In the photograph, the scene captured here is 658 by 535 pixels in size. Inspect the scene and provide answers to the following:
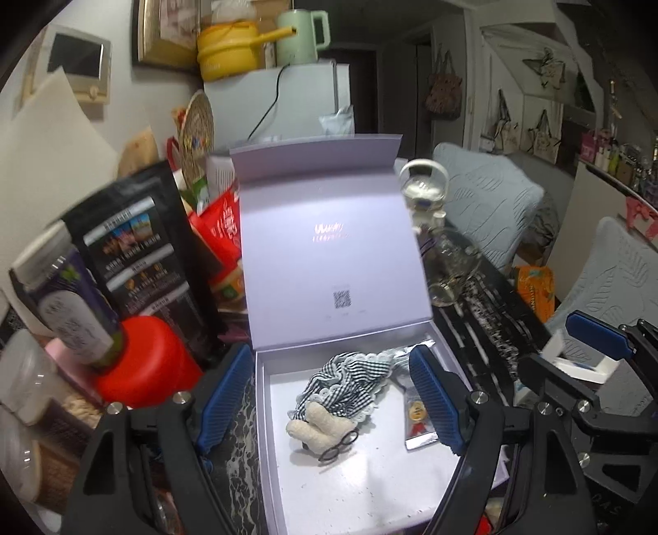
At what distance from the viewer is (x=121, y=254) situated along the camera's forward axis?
19.0 cm

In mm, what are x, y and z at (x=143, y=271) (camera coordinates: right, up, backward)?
(-191, 6, -211)

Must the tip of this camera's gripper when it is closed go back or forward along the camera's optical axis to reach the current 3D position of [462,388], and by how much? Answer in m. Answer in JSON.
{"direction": "back", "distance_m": 0.053}

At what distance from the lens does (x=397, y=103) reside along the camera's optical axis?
2653mm

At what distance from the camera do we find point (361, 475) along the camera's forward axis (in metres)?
0.204

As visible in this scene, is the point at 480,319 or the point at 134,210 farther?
the point at 480,319

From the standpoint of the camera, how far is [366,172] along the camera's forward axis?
33.2 cm

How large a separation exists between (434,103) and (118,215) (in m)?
2.335

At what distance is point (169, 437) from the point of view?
5.2cm

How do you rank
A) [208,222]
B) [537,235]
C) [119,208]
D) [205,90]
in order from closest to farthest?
[119,208] < [208,222] < [205,90] < [537,235]

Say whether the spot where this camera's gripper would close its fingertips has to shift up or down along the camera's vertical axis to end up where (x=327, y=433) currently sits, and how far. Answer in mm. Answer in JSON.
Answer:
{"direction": "down", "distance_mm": 114}

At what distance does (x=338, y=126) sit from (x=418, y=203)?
0.869ft

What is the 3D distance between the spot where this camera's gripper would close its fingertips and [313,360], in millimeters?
181

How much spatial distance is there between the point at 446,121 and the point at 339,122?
73.35 inches

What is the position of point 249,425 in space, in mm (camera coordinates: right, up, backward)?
(-94, -178, -256)

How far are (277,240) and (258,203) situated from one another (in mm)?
60

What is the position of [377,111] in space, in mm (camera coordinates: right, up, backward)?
(730, 2424, -3046)

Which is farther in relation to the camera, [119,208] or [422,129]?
[422,129]

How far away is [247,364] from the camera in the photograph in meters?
0.108

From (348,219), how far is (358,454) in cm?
28.1

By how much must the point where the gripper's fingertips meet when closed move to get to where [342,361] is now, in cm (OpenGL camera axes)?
(1.7, -5.9, -14.2)

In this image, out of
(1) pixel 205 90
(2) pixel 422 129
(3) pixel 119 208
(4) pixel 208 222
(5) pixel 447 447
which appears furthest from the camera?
(2) pixel 422 129

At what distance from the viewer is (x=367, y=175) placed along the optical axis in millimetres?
331

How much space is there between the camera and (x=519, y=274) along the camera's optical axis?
112.6 cm

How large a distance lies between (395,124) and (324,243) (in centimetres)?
340.4

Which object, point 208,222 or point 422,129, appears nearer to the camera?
point 208,222

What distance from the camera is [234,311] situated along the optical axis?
0.312 m
